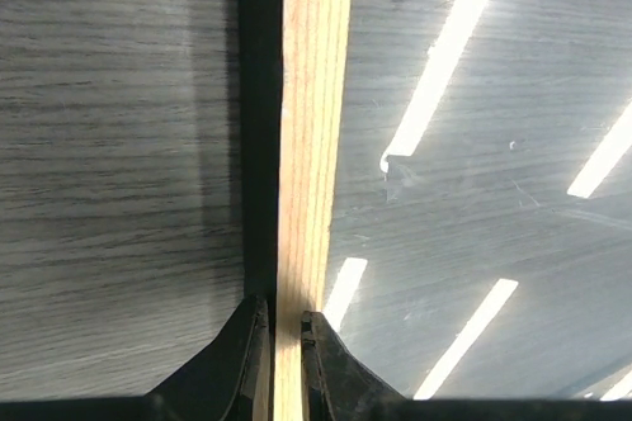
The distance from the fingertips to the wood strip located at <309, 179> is 1.5 inches.
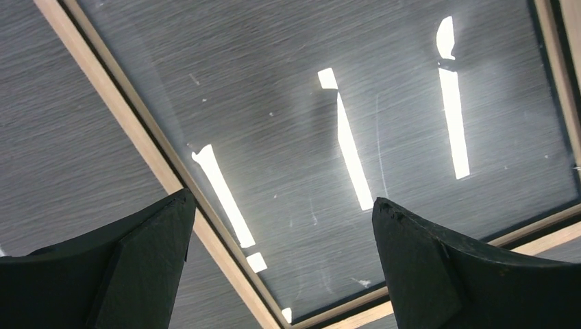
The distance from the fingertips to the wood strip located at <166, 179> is 6.1 inches.
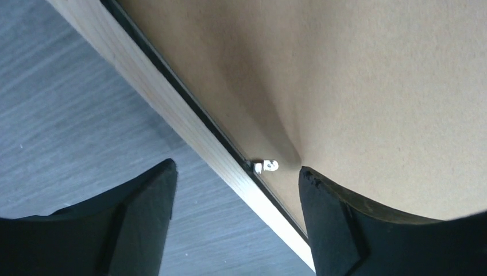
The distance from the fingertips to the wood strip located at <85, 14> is 4.1 inches.
